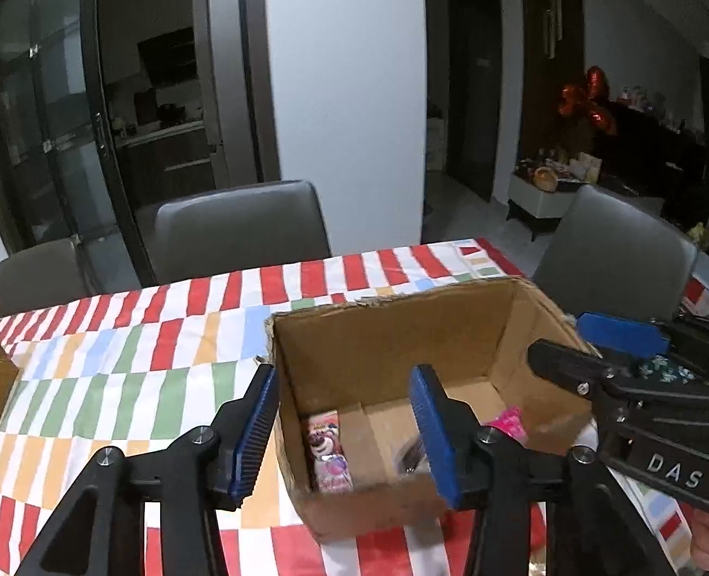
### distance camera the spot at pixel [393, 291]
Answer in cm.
The depth is 52.9cm.

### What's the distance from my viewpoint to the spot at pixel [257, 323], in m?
Approximately 0.473m.

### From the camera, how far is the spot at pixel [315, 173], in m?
Somewhere near 1.270m.

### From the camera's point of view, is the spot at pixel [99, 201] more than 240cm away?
no

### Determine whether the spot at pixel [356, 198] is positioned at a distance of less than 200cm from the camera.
yes

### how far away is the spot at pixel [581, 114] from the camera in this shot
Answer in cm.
186.2cm, roughly.

